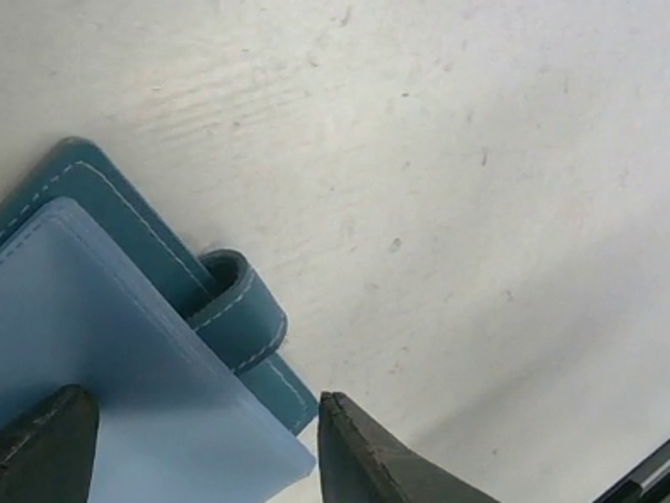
Question: How far away from the viewer does point <217, 462> sit in centimeters?
Answer: 16.4 centimetres

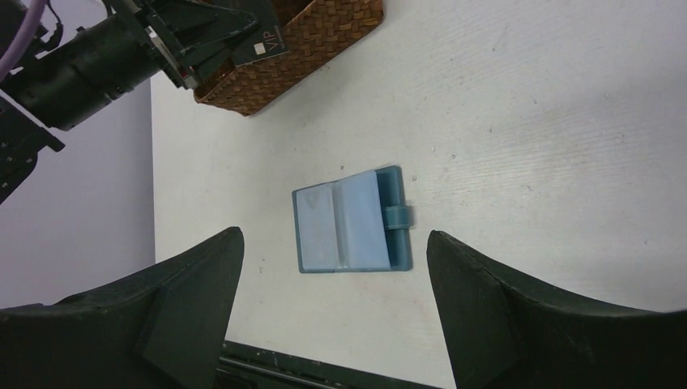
Question: How far away from the viewer does point <125, 178> sit in centimeters?
Answer: 75.4 centimetres

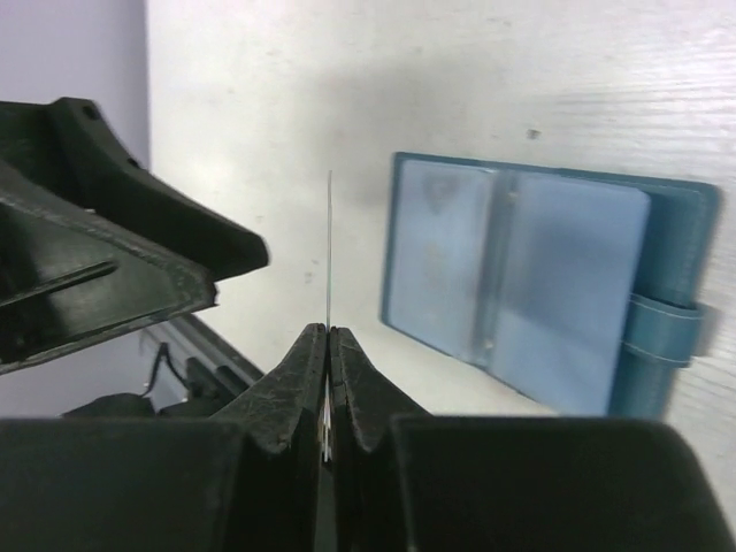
Question: How far away from the viewer does point <222, 170> sit in centimeters?
Answer: 46.7 centimetres

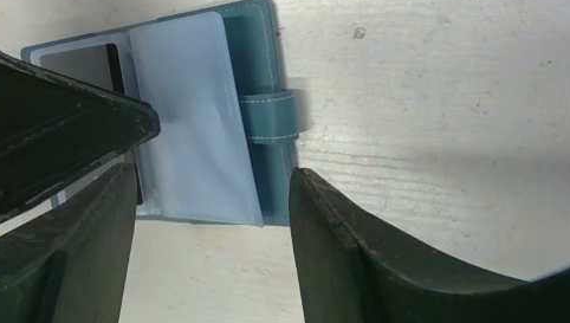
Question: How far away from the viewer does point <83, 135> sit in centimeters?
Answer: 20.6 centimetres

